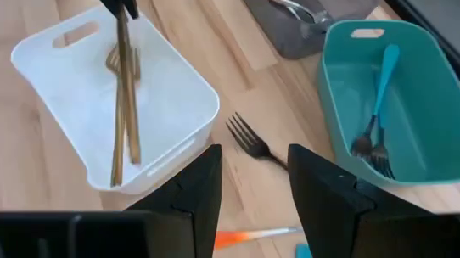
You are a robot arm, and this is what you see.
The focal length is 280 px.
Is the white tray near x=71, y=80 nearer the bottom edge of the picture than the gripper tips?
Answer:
nope
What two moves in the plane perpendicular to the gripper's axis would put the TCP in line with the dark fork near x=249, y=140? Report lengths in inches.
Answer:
0.4 inches right; 4.0 inches down
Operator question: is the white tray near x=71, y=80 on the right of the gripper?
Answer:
nope
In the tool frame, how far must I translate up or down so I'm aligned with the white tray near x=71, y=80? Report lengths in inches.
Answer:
1.4 inches down
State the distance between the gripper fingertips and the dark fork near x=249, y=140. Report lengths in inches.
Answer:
9.2 inches
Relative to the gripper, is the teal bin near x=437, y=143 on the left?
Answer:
nope
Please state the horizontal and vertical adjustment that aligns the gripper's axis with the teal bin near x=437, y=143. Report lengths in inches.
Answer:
9.8 inches right; 4.3 inches down
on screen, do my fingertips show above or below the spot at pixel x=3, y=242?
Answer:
above
